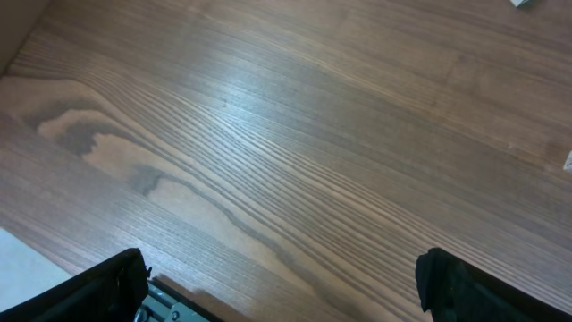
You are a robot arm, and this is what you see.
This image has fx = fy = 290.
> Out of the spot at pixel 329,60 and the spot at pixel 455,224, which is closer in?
The spot at pixel 455,224
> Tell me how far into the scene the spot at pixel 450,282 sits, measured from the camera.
8.3 cm
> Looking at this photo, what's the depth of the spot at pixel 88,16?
47.9 cm
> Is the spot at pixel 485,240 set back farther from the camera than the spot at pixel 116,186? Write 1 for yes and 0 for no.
0
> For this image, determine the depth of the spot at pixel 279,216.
38.1 cm
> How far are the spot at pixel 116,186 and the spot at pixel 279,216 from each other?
24.2 cm
